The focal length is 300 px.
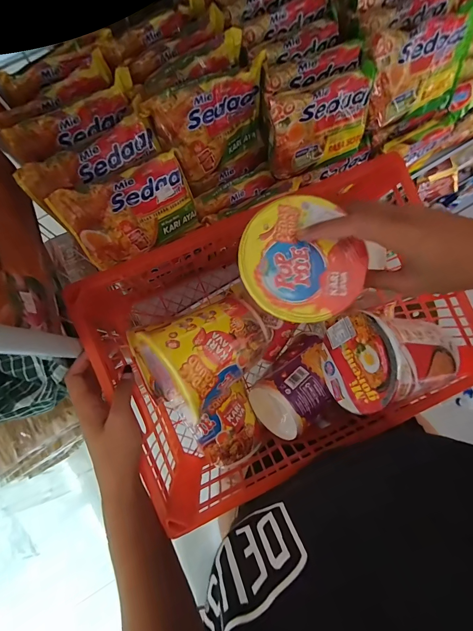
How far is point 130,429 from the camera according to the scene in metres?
0.295

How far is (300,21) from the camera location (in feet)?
1.183

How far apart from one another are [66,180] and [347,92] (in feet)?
1.084

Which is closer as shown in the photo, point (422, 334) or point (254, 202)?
point (422, 334)

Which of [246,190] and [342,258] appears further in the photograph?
[246,190]

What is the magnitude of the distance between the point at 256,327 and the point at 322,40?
35.0 cm

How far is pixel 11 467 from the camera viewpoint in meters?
0.475

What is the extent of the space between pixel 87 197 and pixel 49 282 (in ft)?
0.339

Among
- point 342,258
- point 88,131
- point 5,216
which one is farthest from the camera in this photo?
point 88,131

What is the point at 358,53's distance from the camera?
0.347 meters

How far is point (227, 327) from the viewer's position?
0.295m

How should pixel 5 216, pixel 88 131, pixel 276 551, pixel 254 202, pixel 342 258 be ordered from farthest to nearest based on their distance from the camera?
pixel 254 202 > pixel 88 131 > pixel 5 216 > pixel 342 258 > pixel 276 551

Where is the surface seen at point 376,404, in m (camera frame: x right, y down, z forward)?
(0.134, 0.085, 0.288)

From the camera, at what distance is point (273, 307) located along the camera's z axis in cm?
23.9

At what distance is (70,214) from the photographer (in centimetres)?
31.5

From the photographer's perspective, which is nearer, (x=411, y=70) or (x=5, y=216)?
(x=5, y=216)

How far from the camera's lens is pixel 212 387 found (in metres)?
0.275

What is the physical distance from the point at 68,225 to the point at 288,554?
354mm

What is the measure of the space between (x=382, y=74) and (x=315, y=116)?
0.326 feet

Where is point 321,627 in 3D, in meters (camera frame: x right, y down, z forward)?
(0.049, 0.177, 0.170)

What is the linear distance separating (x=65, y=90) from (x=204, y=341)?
32.0cm

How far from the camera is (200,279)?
0.451 m

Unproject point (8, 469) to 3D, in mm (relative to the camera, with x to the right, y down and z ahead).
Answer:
(-358, 242, 470)
